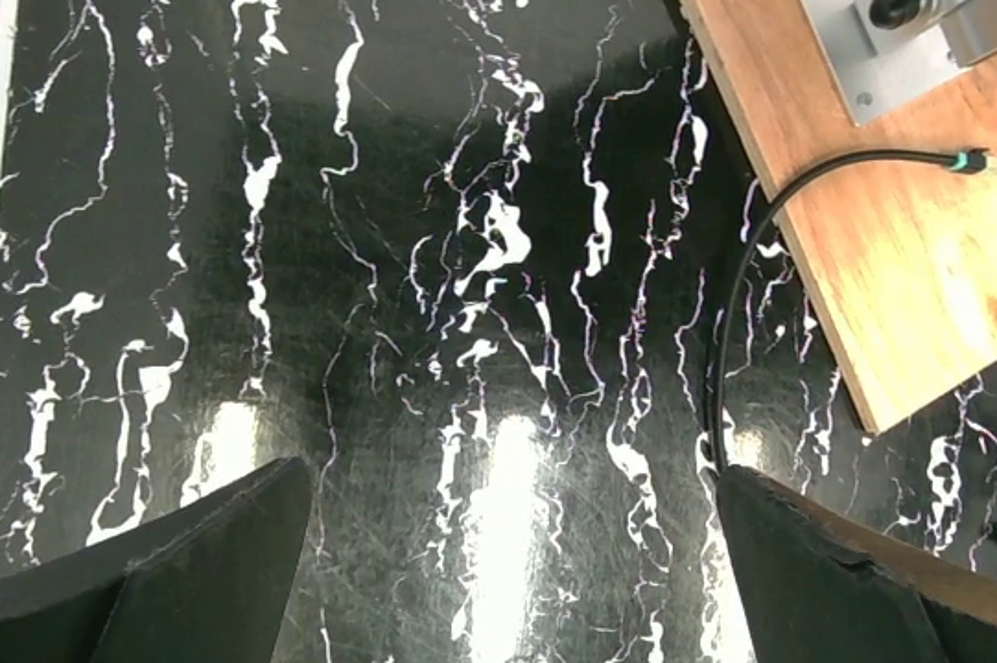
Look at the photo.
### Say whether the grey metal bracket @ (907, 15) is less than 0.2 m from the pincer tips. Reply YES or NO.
NO

